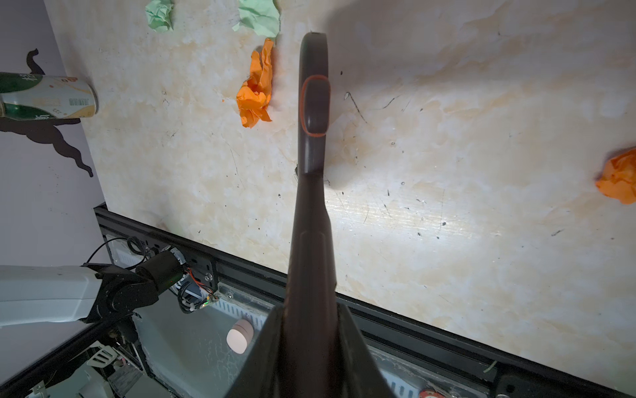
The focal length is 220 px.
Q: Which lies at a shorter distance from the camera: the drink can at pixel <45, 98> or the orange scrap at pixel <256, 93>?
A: The orange scrap
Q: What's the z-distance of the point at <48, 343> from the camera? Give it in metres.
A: 0.523 m
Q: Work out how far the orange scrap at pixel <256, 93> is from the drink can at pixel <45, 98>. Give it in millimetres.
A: 386 mm
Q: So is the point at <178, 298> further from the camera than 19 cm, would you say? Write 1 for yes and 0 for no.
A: 1
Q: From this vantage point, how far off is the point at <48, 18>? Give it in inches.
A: 17.8 in
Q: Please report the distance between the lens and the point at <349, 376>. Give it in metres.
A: 0.061 m
